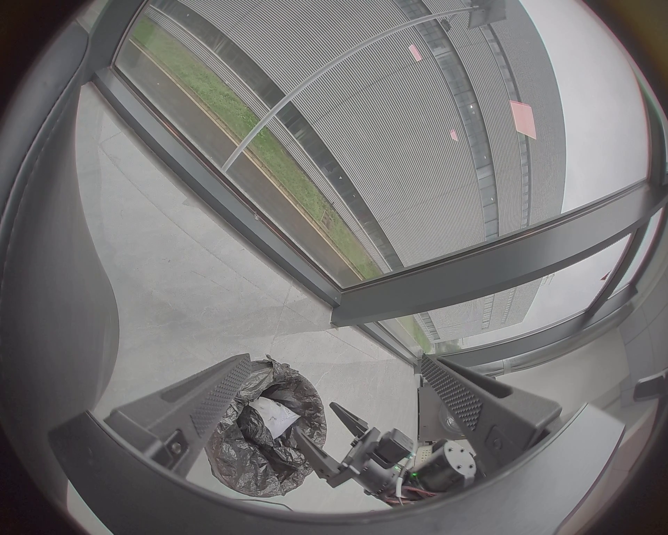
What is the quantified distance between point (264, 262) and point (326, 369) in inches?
19.51

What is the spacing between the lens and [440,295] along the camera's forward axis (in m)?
0.576

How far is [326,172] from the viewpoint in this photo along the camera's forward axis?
479 mm

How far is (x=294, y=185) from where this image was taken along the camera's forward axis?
518mm

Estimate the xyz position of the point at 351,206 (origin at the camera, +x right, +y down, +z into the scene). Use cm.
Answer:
(5.5, -19.7, 55.5)

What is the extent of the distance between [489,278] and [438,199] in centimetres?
31.9

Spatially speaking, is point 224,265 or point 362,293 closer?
point 224,265

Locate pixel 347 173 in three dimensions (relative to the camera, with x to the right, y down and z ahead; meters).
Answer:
(0.037, -0.268, 0.474)

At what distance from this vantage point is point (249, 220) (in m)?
0.547

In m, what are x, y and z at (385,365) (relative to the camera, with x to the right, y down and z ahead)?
(0.359, 0.673, 1.149)

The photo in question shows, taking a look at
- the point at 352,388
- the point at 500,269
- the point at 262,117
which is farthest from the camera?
the point at 352,388

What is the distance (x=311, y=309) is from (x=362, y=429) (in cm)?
54.0

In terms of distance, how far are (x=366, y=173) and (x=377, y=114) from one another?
0.160m

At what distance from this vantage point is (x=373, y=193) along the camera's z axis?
1.675 ft

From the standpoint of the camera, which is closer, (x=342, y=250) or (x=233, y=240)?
(x=233, y=240)

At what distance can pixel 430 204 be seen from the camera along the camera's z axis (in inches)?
19.84

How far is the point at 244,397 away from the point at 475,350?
201.6 centimetres

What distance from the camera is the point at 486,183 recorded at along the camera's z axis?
40.6cm

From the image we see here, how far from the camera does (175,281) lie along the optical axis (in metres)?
0.355

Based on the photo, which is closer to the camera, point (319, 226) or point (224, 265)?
point (224, 265)

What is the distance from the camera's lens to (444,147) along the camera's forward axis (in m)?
0.369

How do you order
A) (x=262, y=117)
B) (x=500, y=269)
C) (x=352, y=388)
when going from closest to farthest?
(x=262, y=117) → (x=500, y=269) → (x=352, y=388)

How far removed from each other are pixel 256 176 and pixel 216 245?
24.5cm
